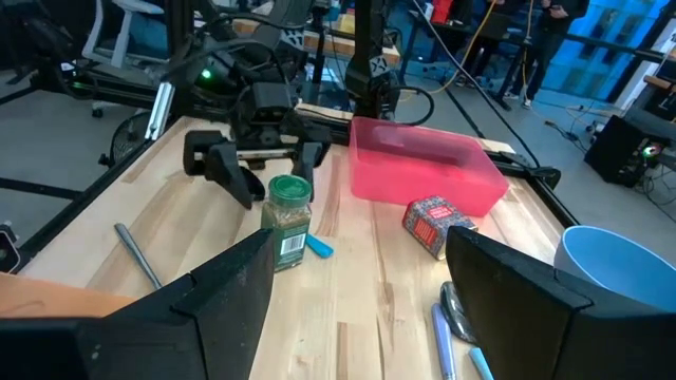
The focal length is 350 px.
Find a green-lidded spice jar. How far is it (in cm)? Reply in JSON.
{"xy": [287, 214], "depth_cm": 34.7}
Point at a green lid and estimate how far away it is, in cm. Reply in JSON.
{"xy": [289, 188], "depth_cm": 35.0}
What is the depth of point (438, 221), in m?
0.466
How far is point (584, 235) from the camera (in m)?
0.473
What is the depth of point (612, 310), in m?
0.060
